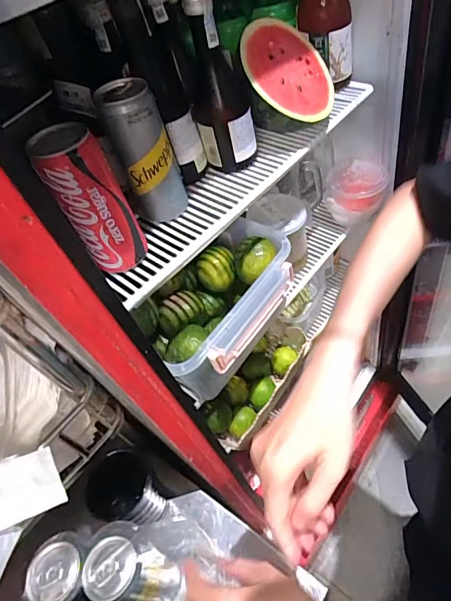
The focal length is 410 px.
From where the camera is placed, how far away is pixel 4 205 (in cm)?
23.1

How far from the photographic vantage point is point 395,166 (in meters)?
0.66

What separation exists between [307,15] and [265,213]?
0.28 metres

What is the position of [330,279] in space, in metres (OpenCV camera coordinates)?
(0.245, -0.051, 0.928)

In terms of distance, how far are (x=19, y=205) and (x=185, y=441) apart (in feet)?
1.10

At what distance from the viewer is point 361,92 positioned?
57.8 centimetres

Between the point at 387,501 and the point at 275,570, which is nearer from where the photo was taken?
the point at 275,570

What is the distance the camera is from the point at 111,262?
43.8 cm

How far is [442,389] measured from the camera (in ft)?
4.14

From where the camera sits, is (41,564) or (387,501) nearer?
(41,564)

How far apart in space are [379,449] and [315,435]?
1131 mm

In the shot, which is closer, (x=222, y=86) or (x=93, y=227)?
(x=93, y=227)

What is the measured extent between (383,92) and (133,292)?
0.50 m

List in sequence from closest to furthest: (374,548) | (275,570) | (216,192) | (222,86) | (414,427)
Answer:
(275,570) < (222,86) < (216,192) < (374,548) < (414,427)

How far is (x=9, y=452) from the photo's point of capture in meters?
0.49

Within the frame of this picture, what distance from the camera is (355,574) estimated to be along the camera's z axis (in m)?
1.13

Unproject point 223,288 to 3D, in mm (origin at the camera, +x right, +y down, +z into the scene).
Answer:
(0, -20, 625)

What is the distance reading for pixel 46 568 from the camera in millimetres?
458

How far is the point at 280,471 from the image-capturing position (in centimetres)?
30.6

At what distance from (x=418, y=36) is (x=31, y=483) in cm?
73.4

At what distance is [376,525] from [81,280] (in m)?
1.23

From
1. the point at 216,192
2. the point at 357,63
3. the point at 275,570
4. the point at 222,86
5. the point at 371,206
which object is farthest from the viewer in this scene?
the point at 371,206

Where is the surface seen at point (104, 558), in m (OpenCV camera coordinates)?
(-0.117, 0.255, 0.448)
